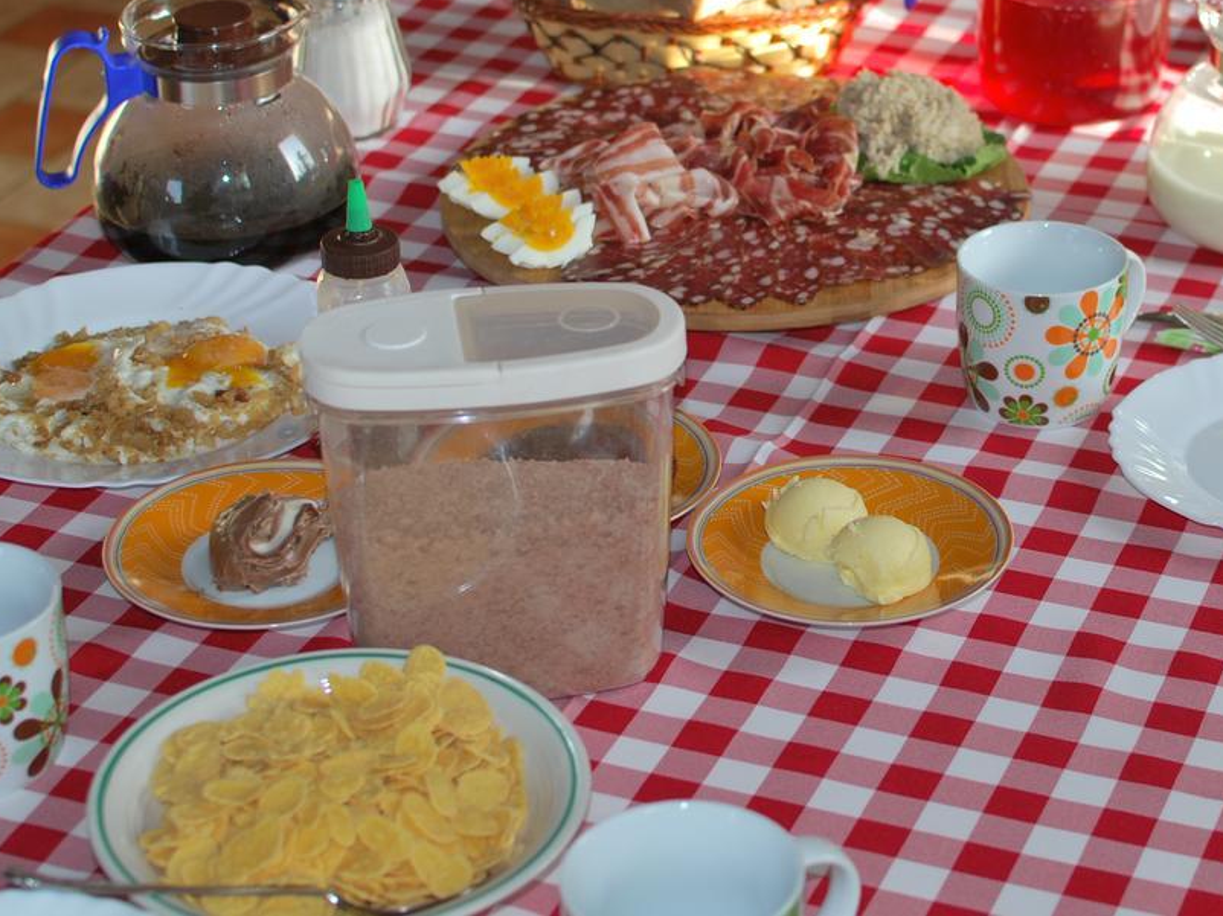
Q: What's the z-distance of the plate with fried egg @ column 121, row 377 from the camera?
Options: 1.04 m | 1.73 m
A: 1.73 m
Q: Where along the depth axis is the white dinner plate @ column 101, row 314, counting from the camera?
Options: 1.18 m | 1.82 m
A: 1.82 m
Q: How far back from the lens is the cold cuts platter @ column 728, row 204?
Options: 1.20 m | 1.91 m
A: 1.91 m
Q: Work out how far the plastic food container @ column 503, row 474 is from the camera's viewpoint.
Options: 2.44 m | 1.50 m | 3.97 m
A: 1.50 m
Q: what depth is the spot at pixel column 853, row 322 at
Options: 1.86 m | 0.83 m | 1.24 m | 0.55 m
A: 1.86 m
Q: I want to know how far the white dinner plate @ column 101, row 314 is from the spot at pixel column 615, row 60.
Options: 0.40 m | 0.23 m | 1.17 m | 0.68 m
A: 0.40 m
